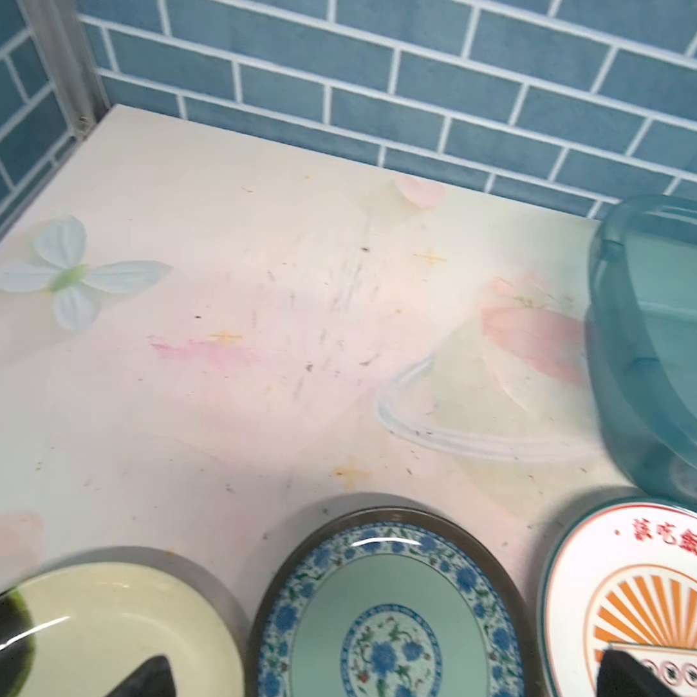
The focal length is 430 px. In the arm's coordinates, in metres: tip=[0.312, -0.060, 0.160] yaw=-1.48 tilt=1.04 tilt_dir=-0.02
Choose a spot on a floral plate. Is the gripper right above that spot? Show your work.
Floral plate: pixel (394, 652)
Spot straight below the gripper: (330, 686)
Offset right in the picture: about 0.034 m
Offset up in the picture: about 0.015 m
Picture right, in the arm's axes = (cos(yaw), sin(yaw)) = (cos(-1.48), sin(-1.48)) = (0.091, -0.996)
Picture up, in the arm's axes = (-sin(yaw), cos(yaw)) = (0.996, 0.091)
Move = offset right * picture right + offset up * picture up = 0.034 * (0.091, -0.996) + 0.015 * (0.996, 0.091) = (0.018, -0.032) m
Goal = tip + move = (0.312, -0.060) + (0.018, -0.032) = (0.330, -0.092) m
Distance to move = sqrt(0.018^2 + (-0.032)^2) = 0.037 m
Lined up (within 0.02 m)? 0.037 >= 0.02, so no
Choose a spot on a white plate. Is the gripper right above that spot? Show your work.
White plate: pixel (659, 585)
Spot straight below the gripper: (330, 686)
Offset right in the picture: about 0.210 m
Offset up in the picture: about 0.052 m
Picture right, in the arm's axes = (cos(yaw), sin(yaw)) = (cos(-1.48), sin(-1.48)) = (0.091, -0.996)
Picture up, in the arm's axes = (-sin(yaw), cos(yaw)) = (0.996, 0.091)
Move = offset right * picture right + offset up * picture up = 0.210 * (0.091, -0.996) + 0.052 * (0.996, 0.091) = (0.071, -0.204) m
Goal = tip + move = (0.312, -0.060) + (0.071, -0.204) = (0.383, -0.264) m
Distance to move = sqrt(0.071^2 + (-0.204)^2) = 0.216 m
Lined up (within 0.02 m)? 0.216 >= 0.02, so no
